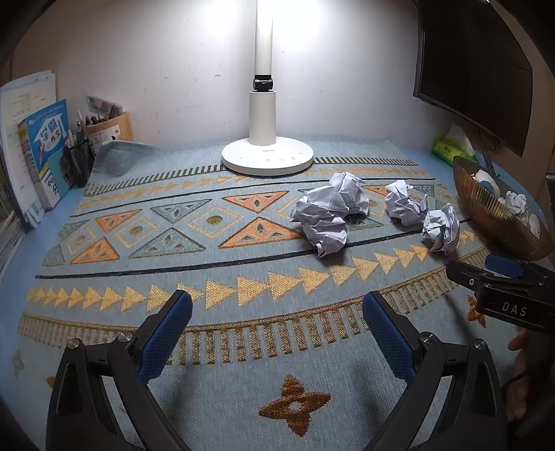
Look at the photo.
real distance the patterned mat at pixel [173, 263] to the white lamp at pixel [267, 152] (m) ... 0.231
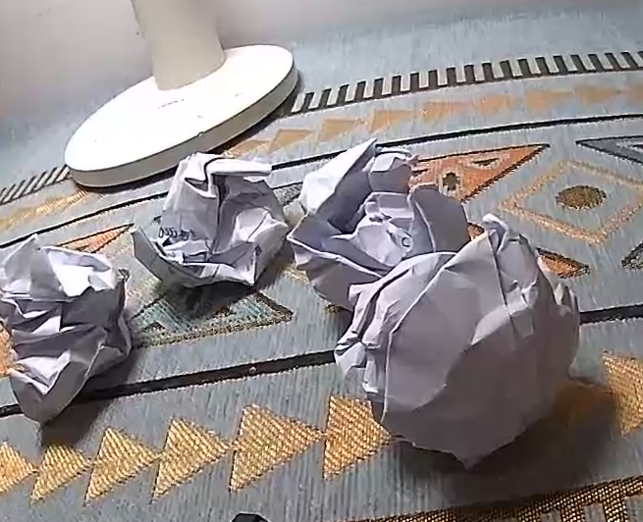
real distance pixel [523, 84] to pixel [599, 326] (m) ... 0.179
